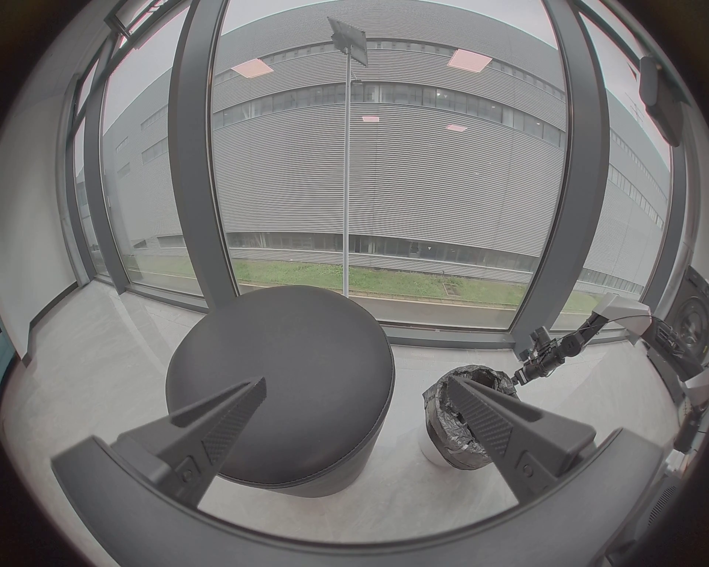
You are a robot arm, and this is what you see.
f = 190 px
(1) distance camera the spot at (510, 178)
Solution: 0.505 meters.
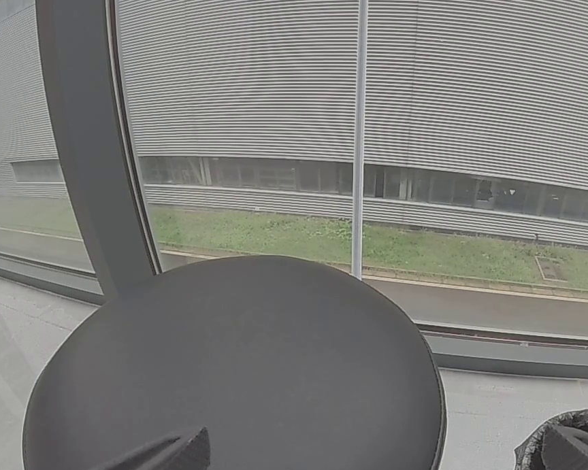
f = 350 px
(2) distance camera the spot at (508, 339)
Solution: 0.723 meters.
